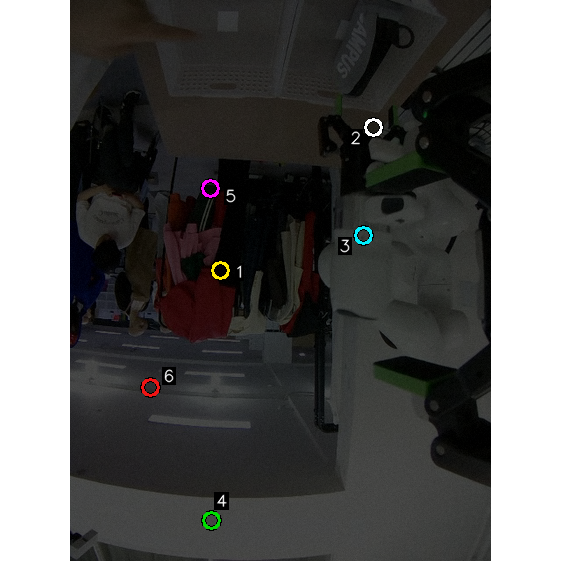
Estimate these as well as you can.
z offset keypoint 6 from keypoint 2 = 9.7 feet
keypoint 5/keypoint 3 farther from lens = keypoint 5
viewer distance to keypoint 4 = 5.3 feet
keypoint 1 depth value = 6.0 feet
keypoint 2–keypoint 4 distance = 7.4 feet
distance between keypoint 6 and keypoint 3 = 13.3 feet
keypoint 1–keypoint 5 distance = 1.7 feet
